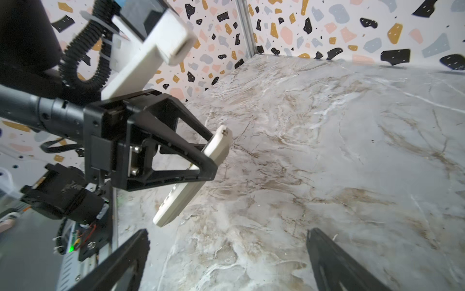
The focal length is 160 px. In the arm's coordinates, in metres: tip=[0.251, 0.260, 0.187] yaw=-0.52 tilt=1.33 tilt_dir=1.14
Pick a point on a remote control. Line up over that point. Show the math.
Remote control: pixel (181, 199)
Spot straight below the gripper: below the picture
Error right in the picture ≈ -0.065 m
Error up in the picture ≈ 0.056 m
Picture right, in the arm's axes = (cos(yaw), sin(yaw)) = (cos(-0.52), sin(-0.52)) = (0.868, -0.497)
Picture up, in the arm's axes = (-sin(yaw), cos(yaw)) = (0.497, 0.868)
Move = error right × picture right + error up × picture up = -0.065 × (0.868, -0.497) + 0.056 × (0.497, 0.868) = (-0.029, 0.081) m
Target = tip + move = (0.251, 0.260) + (-0.029, 0.081) = (0.222, 0.341) m
Distance to move = √((-0.029)² + 0.081²) = 0.086 m
Lined up already (within 0.02 m)? 0.086 ≥ 0.02, so no
